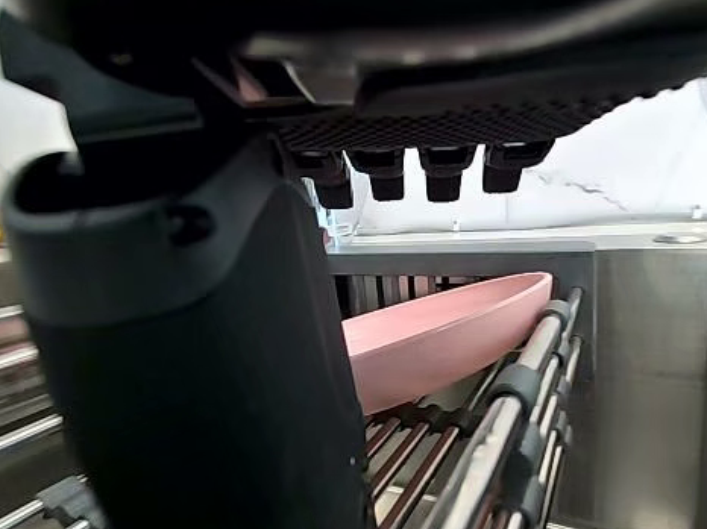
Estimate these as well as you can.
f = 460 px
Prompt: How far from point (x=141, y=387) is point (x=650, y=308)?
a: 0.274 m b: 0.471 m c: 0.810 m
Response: a

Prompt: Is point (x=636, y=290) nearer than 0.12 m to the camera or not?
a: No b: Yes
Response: a

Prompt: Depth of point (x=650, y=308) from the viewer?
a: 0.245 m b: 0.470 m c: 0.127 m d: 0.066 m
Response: a

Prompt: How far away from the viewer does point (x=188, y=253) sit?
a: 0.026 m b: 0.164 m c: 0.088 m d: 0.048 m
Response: d

